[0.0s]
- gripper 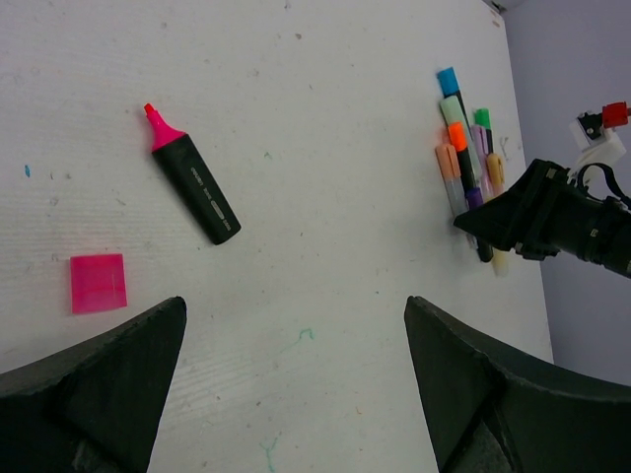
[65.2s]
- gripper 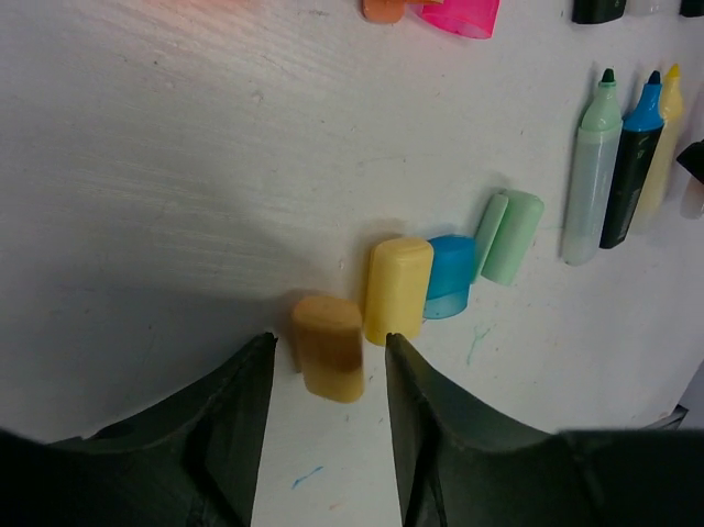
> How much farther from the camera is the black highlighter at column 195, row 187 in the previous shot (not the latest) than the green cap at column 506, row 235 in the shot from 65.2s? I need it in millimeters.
67 mm
